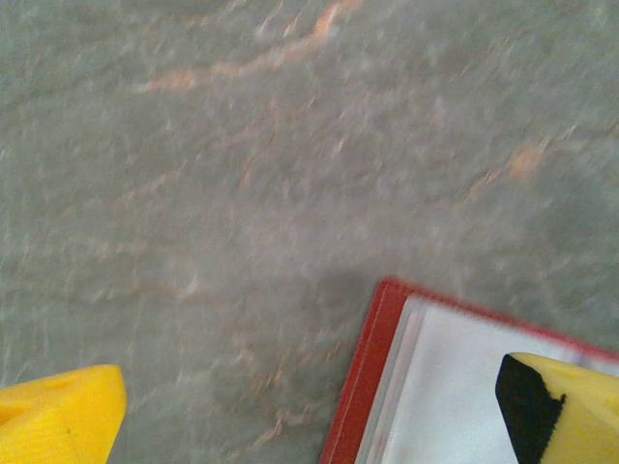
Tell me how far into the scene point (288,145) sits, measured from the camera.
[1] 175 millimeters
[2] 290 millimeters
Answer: 1
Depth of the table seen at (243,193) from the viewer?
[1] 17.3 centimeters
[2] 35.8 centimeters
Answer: 1
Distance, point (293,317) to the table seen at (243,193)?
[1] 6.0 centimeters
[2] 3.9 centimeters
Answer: 1
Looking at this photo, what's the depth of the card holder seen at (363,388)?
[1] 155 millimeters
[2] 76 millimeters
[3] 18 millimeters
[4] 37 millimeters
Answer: 1
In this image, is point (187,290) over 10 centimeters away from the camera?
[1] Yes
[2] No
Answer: 1
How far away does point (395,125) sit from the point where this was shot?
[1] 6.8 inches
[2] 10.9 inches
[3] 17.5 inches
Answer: 1
